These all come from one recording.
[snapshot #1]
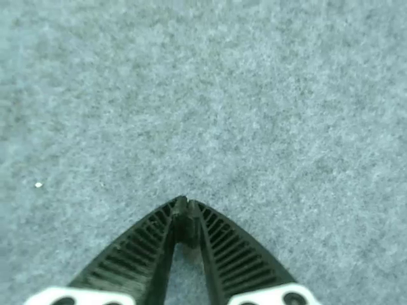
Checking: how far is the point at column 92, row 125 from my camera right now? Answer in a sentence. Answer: The point at column 92, row 125 sits 11.9 centimeters from the camera.
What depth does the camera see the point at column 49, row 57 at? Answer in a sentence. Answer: Measured from the camera, the point at column 49, row 57 is 11.7 centimeters away.
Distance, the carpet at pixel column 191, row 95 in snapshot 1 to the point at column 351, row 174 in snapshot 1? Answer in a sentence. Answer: The Euclidean distance from the carpet at pixel column 191, row 95 in snapshot 1 to the point at column 351, row 174 in snapshot 1 measures 9.1 centimeters.
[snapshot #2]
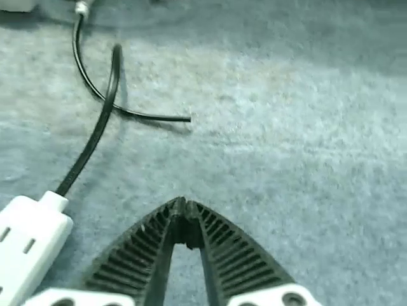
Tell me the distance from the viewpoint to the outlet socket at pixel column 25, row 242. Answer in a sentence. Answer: Relative to the camera, the outlet socket at pixel column 25, row 242 sits at a depth of 12.9 centimeters.
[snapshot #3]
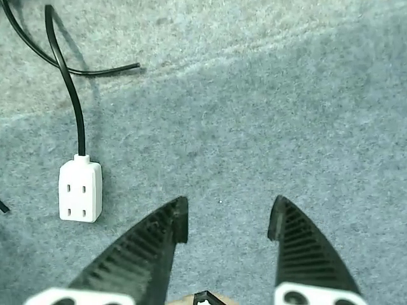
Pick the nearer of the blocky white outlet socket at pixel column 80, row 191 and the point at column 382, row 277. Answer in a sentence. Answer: Between the blocky white outlet socket at pixel column 80, row 191 and the point at column 382, row 277, the one that comes first in depth is the blocky white outlet socket at pixel column 80, row 191.
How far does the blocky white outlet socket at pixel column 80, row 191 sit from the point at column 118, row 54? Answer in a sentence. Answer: As the crow flies, the point at column 118, row 54 to the blocky white outlet socket at pixel column 80, row 191 is 11.4 centimeters.
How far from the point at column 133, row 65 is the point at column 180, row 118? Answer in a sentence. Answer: A string stretched from the point at column 180, row 118 to the point at column 133, row 65 would measure 5.6 centimeters.
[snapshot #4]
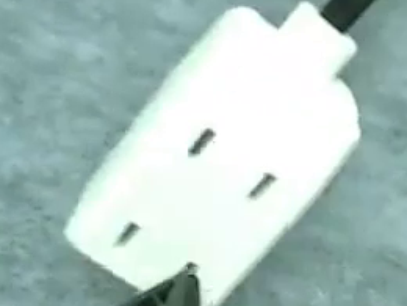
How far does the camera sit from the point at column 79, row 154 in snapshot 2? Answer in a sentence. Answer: Measured from the camera, the point at column 79, row 154 in snapshot 2 is 17.1 centimeters away.
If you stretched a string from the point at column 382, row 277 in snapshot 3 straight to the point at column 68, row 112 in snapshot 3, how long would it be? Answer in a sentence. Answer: A string stretched from the point at column 382, row 277 in snapshot 3 to the point at column 68, row 112 in snapshot 3 would measure 32.9 centimeters.
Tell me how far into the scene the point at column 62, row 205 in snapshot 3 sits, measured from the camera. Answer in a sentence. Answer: The estimated depth of the point at column 62, row 205 in snapshot 3 from the camera is 23.6 centimeters.
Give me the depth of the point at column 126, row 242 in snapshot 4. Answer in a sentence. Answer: The point at column 126, row 242 in snapshot 4 has a depth from the camera of 12.3 centimeters.
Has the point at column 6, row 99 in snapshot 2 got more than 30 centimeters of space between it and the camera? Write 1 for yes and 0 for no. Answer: 0
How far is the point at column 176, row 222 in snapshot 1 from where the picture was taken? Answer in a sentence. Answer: Relative to the camera, the point at column 176, row 222 in snapshot 1 sits at a depth of 10.9 centimeters.
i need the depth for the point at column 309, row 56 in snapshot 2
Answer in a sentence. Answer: The point at column 309, row 56 in snapshot 2 lies at roughly 25.7 centimeters from the camera.
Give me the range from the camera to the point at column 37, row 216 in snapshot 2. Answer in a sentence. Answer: The camera sees the point at column 37, row 216 in snapshot 2 at a depth of 13.5 centimeters.
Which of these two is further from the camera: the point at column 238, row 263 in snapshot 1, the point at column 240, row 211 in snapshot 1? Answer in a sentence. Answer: From the camera's viewpoint, the farther of the point at column 238, row 263 in snapshot 1 and the point at column 240, row 211 in snapshot 1 is the point at column 240, row 211 in snapshot 1.
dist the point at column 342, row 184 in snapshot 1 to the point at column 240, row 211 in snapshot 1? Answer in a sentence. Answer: Going straight from the point at column 342, row 184 in snapshot 1 to the point at column 240, row 211 in snapshot 1 covers 5.6 centimeters.
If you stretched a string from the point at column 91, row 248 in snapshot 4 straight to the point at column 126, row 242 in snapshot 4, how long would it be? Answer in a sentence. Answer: A string stretched from the point at column 91, row 248 in snapshot 4 to the point at column 126, row 242 in snapshot 4 would measure 0.6 centimeters.
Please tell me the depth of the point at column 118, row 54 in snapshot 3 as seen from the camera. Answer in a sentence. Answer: As far as I can tell, the point at column 118, row 54 in snapshot 3 is 23.0 centimeters from the camera.
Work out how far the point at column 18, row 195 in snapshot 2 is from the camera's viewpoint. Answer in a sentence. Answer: The distance between the lens and the point at column 18, row 195 in snapshot 2 is 15.5 centimeters.
